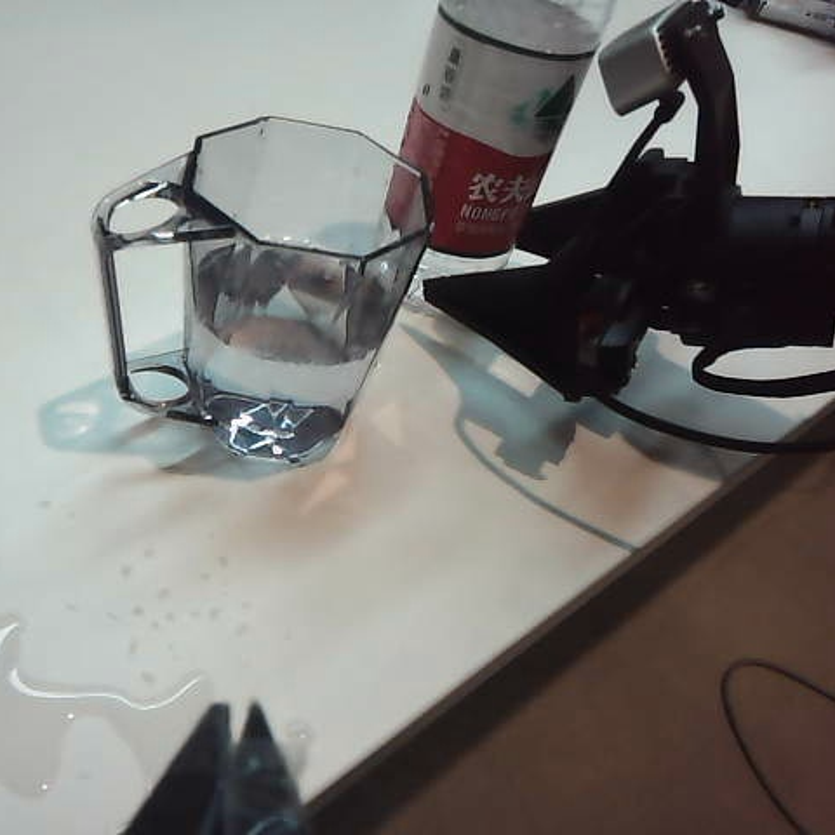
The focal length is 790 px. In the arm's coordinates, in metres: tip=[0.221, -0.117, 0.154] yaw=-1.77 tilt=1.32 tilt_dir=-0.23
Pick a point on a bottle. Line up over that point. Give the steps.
Bottle: at (508, 61)
Spot straight below the gripper: below the image
Error right in the image ≈ 0.083 m
Error up in the image ≈ 0.272 m
Image right, in the arm's axes = (cos(yaw), sin(yaw)) = (cos(-1.77), sin(-1.77)) = (-0.198, -0.980)
Image up, in the arm's axes = (-sin(yaw), cos(yaw)) = (0.980, -0.198)
Move = error right * image right + error up * image up = 0.083 * (-0.198, -0.980) + 0.272 * (0.980, -0.198) = (0.250, -0.135) m
Target = tip + move = (0.221, -0.117) + (0.250, -0.135) = (0.471, -0.252) m
Length of the move = sqrt(0.250^2 + (-0.135)^2) = 0.284 m
Lined up to begin with (within 0.02 m)? 0.284 >= 0.02, so no
